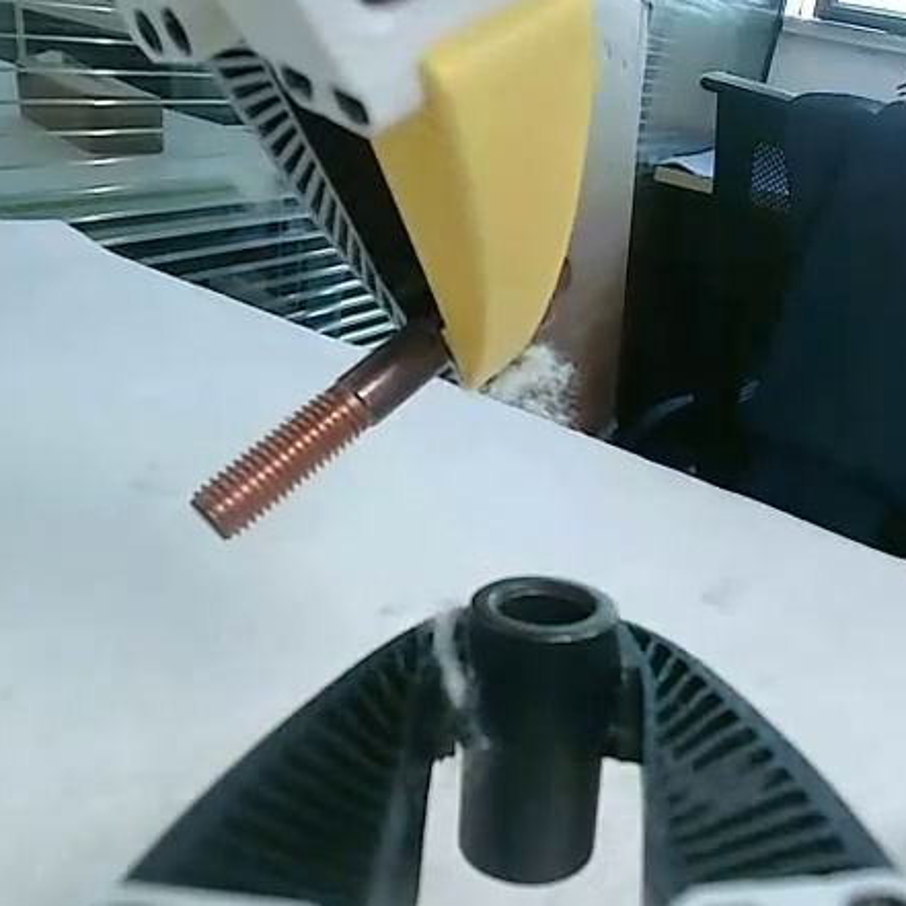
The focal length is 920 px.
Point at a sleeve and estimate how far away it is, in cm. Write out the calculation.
Location: (535, 713)
Endpoints: (509, 881), (539, 576)
Apparent size = √((539 − 509)² + (881 − 576)²) = 306 px
Physical size ≈ 4.0 cm
Depth = focal length × physical size ÷ apparent size = 920 × 4.0 ÷ 306 = 12.0 cm
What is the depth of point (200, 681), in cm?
29.7
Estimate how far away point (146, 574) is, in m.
0.34
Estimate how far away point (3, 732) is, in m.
0.27
